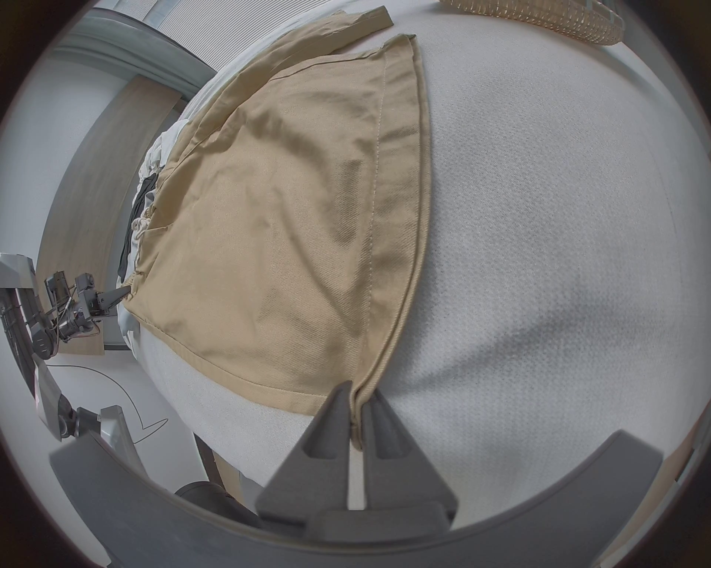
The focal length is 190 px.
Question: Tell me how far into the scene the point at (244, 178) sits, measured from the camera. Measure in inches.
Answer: 4.9

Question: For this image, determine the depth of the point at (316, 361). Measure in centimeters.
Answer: 7.8

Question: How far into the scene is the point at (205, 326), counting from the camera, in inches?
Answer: 4.4

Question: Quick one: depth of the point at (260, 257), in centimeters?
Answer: 9.9

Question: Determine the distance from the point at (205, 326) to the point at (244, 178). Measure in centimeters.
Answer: 11.5

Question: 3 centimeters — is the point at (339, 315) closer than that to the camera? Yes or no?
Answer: No.

